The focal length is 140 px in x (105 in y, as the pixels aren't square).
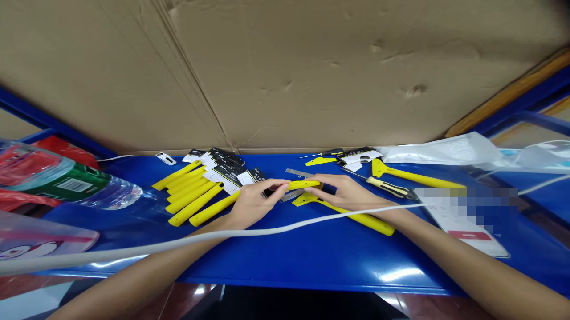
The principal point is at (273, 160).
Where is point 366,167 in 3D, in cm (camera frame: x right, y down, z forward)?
(26.9, 2.6, 40.8)

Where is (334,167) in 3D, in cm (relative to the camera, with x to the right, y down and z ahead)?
(18.2, 2.6, 42.3)

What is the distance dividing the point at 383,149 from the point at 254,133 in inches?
15.85

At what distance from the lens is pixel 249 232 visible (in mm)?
99

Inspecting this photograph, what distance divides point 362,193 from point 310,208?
12.0 cm

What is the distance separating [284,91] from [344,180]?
0.867ft

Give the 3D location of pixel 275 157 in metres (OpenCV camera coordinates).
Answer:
(0.005, -0.013, 0.477)

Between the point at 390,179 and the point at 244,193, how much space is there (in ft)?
1.232

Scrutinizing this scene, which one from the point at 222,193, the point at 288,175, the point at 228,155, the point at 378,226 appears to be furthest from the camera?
the point at 228,155

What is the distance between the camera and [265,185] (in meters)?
0.272

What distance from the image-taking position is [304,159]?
1.508 feet

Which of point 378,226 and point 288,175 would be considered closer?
point 378,226

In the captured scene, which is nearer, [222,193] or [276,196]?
[276,196]

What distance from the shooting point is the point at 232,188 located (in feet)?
1.198

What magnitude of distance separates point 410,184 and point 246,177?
415 millimetres

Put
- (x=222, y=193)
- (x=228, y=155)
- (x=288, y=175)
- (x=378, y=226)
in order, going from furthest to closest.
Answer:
1. (x=228, y=155)
2. (x=288, y=175)
3. (x=222, y=193)
4. (x=378, y=226)

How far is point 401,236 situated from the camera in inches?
10.43

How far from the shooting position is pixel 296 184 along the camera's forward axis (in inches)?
11.90

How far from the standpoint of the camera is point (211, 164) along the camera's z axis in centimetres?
39.4

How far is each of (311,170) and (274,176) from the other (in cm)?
11.2

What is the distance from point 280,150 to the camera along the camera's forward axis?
0.479m

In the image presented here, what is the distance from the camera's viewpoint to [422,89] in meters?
0.283
